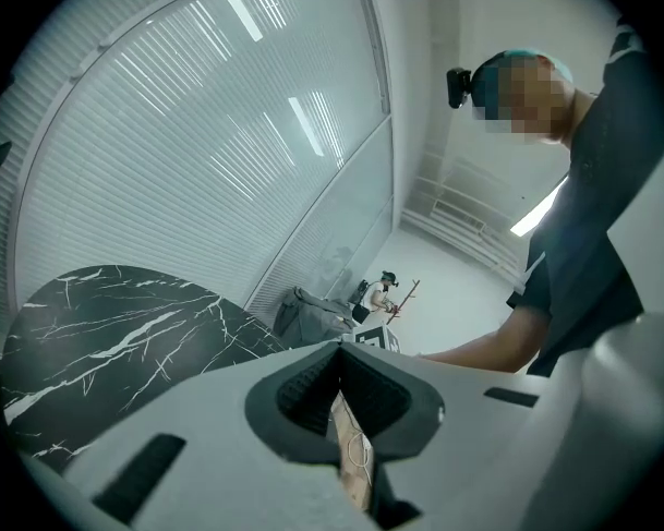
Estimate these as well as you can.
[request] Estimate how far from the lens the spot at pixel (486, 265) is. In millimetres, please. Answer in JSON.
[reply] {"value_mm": 2197}
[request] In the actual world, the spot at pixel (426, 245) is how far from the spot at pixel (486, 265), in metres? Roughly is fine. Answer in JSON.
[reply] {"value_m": 1.14}
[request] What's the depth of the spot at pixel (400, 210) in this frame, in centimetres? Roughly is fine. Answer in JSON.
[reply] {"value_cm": 251}
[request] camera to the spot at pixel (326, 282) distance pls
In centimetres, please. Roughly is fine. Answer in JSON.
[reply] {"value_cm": 170}
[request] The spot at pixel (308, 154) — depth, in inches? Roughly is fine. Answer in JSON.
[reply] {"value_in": 28}
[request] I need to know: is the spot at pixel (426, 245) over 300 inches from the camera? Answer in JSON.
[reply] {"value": false}
